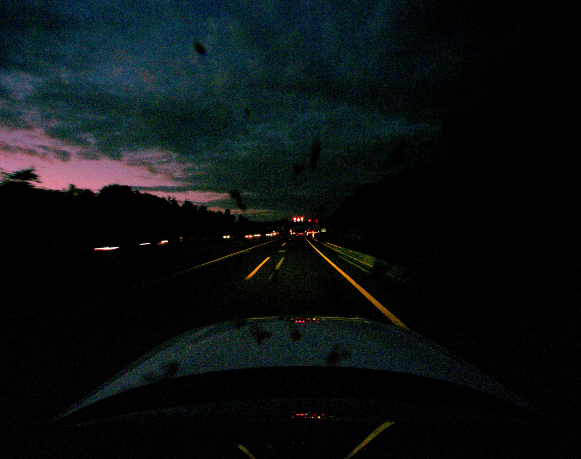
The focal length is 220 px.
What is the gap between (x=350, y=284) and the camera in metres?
6.46

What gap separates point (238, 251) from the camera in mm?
18397

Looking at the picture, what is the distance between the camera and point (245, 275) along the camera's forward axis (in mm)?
7983

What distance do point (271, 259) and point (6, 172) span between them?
4984cm

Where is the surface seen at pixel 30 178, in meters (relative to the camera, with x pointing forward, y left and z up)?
(35.49, 40.73, 7.94)

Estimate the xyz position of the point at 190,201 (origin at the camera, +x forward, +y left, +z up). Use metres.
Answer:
(77.85, 34.71, 9.35)

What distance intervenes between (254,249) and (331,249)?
263 inches

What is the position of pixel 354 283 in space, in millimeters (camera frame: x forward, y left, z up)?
(6381, -1841, -1537)

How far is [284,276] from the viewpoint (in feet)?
25.4

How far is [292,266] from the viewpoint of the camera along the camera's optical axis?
999cm

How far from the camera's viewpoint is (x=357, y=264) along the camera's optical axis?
9962 millimetres

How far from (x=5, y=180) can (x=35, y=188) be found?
4320 mm

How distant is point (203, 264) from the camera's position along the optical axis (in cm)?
1094

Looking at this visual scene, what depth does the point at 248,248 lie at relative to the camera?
2179cm

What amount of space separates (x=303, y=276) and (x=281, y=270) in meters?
1.52

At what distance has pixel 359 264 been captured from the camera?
397 inches

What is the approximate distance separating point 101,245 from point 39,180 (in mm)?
14579
